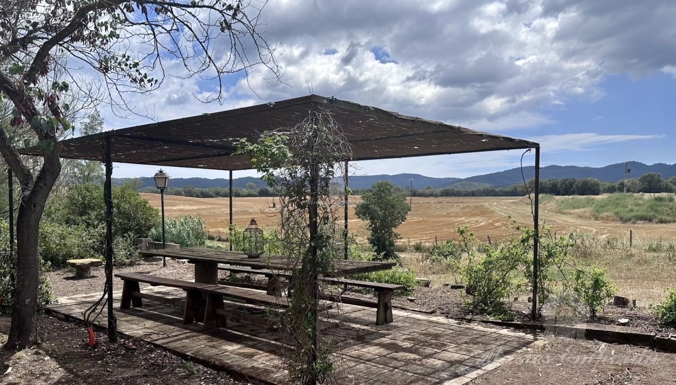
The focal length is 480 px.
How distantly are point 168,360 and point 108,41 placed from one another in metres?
3.63

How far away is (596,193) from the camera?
218ft

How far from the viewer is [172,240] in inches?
548

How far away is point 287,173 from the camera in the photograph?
304 cm

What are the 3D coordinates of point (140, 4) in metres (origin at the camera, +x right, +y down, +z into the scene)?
(-1.98, -1.88, 4.77)

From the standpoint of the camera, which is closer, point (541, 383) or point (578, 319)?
point (541, 383)

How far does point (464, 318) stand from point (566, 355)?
4.93ft

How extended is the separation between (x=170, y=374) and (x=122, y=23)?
3.58m

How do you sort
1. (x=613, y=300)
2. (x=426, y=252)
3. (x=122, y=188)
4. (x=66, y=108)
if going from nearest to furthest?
(x=66, y=108), (x=613, y=300), (x=122, y=188), (x=426, y=252)

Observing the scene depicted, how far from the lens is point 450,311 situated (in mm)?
6133

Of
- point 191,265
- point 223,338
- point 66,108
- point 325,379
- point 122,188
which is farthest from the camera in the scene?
point 122,188

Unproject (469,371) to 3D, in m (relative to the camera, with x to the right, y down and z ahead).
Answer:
(1.10, 1.49, 3.96)

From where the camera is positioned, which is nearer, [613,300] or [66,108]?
[66,108]

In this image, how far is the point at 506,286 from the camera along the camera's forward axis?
5.84 metres

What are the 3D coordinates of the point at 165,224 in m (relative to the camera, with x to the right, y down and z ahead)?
(-5.16, 0.97, 14.29)

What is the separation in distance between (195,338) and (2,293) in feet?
10.5

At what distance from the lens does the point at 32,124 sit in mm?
3434

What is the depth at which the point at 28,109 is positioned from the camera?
4121 millimetres

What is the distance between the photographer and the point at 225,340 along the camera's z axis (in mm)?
4992

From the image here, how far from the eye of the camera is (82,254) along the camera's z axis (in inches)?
444

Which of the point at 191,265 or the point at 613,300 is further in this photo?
the point at 191,265

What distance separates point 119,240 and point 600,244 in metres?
14.1

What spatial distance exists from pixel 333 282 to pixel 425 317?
2.62 m
